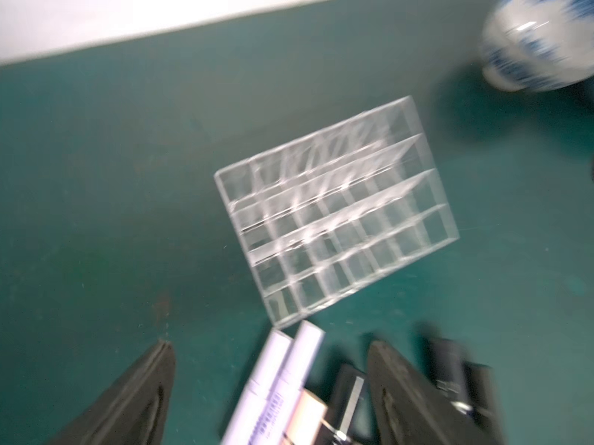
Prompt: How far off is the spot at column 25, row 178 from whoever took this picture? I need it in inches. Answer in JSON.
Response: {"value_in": 8.0}

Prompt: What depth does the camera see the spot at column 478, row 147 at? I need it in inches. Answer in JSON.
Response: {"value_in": 10.4}

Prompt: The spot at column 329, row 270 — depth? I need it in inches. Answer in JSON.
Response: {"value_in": 8.3}

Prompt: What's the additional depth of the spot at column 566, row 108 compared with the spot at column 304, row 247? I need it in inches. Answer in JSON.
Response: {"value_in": 3.1}

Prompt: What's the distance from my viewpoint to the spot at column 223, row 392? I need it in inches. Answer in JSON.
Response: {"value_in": 7.0}

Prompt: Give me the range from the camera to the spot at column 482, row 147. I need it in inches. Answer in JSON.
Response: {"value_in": 10.4}

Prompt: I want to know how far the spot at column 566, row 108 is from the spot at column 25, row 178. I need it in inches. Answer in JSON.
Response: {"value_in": 21.4}

